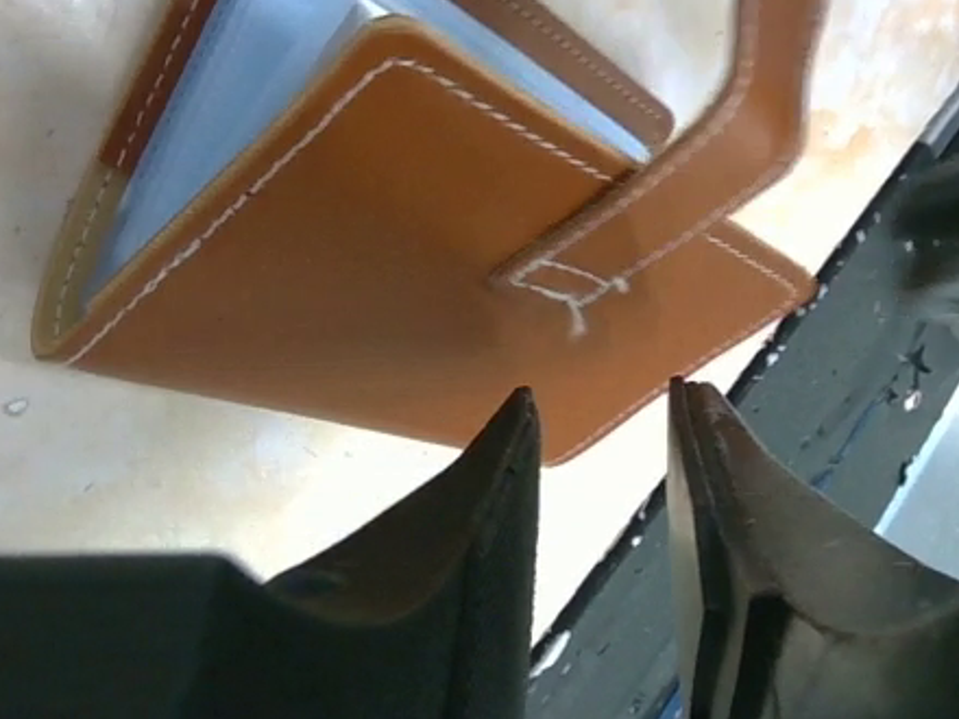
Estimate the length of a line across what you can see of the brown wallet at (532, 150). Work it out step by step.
Real size: about 9.0 cm
Edges: (134, 76), (758, 192)
Size in pixels = sqrt((758 - 134)^2 + (192 - 76)^2) = 635 px
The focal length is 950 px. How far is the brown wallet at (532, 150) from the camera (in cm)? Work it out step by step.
Distance = focal length * real size / size in pixels = 950 * 9.0 / 635 = 13.5 cm
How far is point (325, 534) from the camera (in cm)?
17.5
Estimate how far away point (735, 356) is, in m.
0.27
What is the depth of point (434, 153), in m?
0.12
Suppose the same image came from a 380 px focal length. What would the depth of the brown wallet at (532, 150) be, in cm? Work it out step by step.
Distance = focal length * real size / size in pixels = 380 * 9.0 / 635 = 5.4 cm
